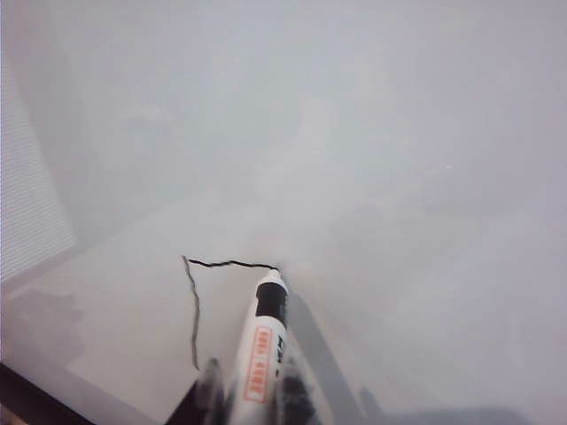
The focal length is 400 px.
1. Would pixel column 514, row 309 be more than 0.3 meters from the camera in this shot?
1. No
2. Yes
1
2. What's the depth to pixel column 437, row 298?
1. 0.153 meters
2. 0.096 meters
1
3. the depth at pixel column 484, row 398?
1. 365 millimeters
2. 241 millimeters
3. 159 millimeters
3
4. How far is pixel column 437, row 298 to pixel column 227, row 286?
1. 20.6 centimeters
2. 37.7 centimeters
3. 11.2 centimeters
3
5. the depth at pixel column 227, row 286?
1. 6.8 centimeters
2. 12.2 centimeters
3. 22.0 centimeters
3
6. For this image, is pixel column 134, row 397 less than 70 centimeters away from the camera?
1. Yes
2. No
1
